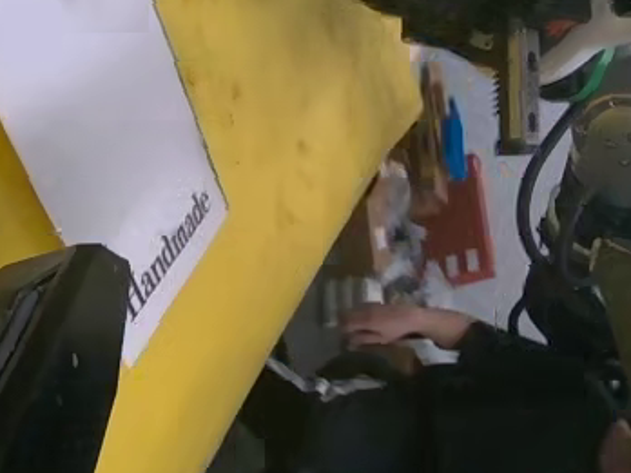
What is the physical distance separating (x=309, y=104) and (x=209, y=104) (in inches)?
3.56

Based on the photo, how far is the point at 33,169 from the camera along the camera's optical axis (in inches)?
5.28

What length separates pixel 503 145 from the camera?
0.769 feet

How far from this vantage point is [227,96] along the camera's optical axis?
0.760ft

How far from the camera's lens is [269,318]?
25.1 cm

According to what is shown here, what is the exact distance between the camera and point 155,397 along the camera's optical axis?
0.182m

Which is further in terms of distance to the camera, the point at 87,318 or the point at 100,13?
the point at 100,13

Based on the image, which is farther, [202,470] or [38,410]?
[202,470]

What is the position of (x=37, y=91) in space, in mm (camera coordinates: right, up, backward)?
(-54, 28, -137)

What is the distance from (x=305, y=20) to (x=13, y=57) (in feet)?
0.628

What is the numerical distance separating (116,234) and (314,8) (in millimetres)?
197

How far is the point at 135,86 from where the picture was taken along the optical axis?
6.73 inches

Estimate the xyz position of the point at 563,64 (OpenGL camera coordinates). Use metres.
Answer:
(0.086, 0.060, -0.250)

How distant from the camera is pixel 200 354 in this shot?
0.673 feet

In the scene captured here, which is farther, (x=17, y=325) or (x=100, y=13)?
(x=100, y=13)

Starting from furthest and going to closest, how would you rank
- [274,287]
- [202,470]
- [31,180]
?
[274,287] > [202,470] > [31,180]

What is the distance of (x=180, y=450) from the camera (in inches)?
7.52

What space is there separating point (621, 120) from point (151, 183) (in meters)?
0.235

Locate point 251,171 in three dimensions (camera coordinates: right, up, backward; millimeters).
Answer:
(-22, 22, -246)

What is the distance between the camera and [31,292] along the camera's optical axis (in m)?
0.076

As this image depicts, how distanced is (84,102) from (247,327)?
10.5cm

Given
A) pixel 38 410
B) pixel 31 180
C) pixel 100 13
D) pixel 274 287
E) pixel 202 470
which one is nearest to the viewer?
pixel 38 410
